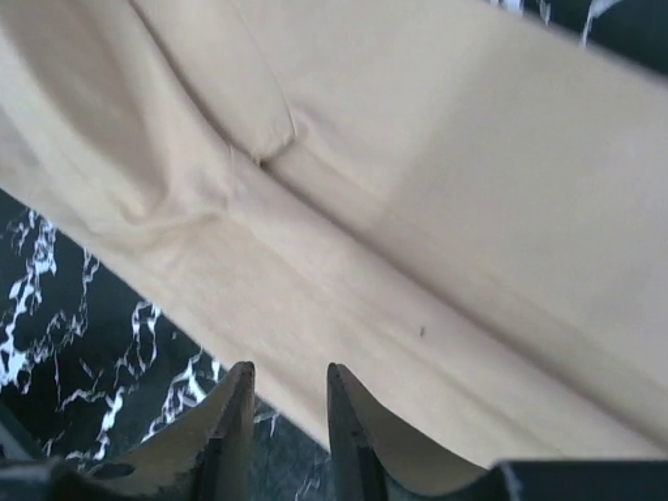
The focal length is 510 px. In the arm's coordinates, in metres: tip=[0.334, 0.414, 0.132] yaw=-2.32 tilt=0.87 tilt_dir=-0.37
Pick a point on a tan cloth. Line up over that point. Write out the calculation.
Tan cloth: pixel (401, 185)
Where the gripper would land: (382, 331)
Offset right in the image ≈ 0.009 m
Offset up in the image ≈ 0.068 m
Image right, in the arm's axes = (cos(yaw), sin(yaw)) = (cos(-2.32), sin(-2.32)) = (-0.681, -0.732)
Image up, in the arm's axes = (-sin(yaw), cos(yaw)) = (0.732, -0.681)
Move = offset right × image right + offset up × image up = 0.009 × (-0.681, -0.732) + 0.068 × (0.732, -0.681) = (0.044, -0.053) m
New position = tip + move = (0.334, 0.414) + (0.044, -0.053) = (0.378, 0.361) m
Distance to move = √(0.044² + (-0.053)²) = 0.069 m
Lined up already (within 0.02 m)? 0.069 ≥ 0.02, so no
